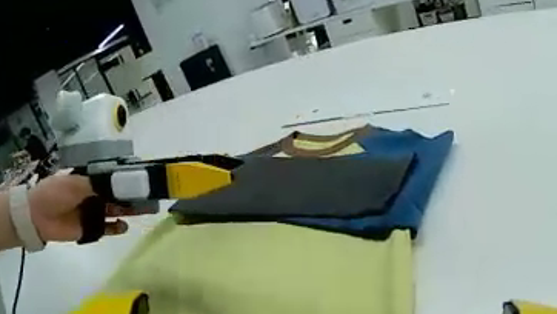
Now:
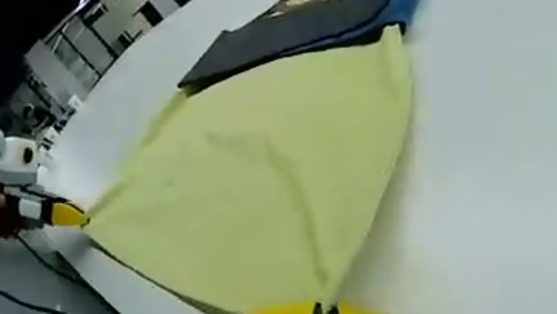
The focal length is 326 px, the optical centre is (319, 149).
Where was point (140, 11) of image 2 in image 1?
[152, 77]
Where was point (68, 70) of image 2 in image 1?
hidden
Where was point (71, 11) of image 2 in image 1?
[88, 53]
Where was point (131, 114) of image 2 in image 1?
hidden
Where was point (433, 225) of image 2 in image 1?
out of view
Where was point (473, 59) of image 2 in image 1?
out of view
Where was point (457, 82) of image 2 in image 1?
out of view
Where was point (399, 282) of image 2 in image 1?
out of view
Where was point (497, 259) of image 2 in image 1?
out of view
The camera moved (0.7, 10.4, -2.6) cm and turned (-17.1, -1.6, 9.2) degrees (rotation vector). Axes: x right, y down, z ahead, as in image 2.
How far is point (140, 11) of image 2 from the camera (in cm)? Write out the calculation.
Match in image 1: (152, 77)
Lens distortion: too large to triangulate
Depth by eye ≈ 303.8 cm
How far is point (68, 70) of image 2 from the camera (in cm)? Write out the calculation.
Match in image 1: hidden, so can't triangulate
Depth by eye ≈ 452.0 cm
